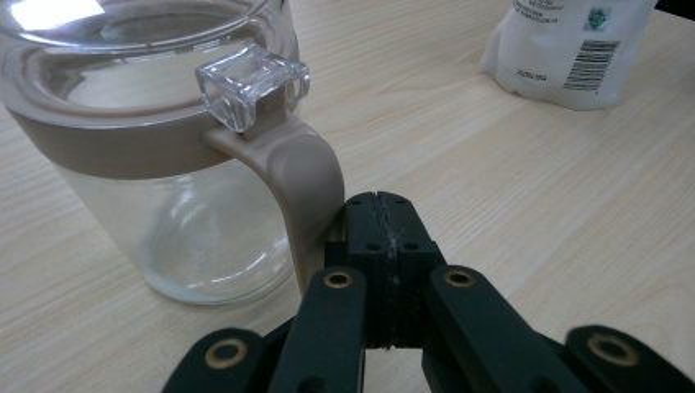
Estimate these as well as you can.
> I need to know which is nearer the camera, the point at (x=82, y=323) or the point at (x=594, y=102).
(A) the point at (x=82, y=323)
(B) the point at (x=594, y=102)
A
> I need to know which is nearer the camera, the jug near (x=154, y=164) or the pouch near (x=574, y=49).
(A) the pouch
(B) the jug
B
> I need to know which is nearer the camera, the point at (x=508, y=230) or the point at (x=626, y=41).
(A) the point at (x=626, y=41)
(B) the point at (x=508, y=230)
B
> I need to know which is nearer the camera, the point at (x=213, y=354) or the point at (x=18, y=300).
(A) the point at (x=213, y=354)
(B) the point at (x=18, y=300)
A
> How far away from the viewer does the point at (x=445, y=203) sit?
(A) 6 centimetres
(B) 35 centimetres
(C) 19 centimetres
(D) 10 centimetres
C
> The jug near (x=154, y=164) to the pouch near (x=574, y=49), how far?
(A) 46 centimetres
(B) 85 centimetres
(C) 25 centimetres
C
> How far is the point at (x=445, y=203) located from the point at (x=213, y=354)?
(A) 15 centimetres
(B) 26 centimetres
A
